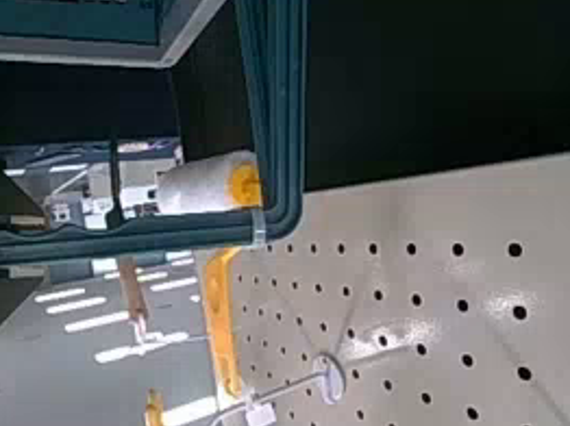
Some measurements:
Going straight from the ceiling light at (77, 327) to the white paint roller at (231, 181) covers 391.4 cm.
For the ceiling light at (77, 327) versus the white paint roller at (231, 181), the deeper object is the ceiling light.
